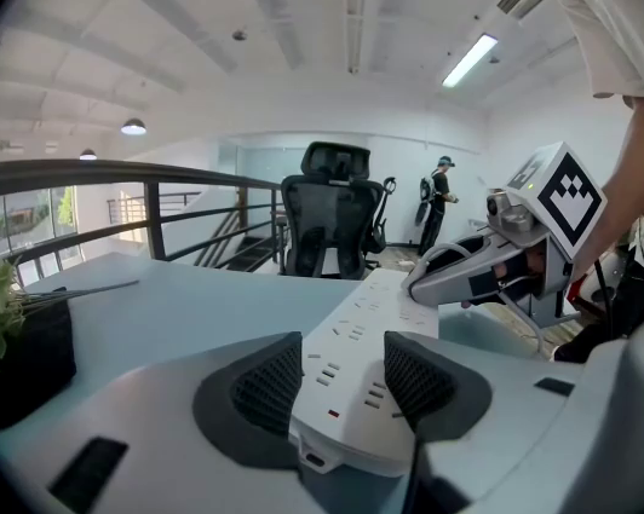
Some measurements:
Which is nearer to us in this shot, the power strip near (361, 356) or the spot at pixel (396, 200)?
power strip near (361, 356)
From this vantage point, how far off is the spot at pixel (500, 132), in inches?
80.0
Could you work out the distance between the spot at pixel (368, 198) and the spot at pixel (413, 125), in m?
3.129
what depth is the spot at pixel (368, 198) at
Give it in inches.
35.4
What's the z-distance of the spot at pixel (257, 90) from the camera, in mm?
2728
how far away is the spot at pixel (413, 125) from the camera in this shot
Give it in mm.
2646
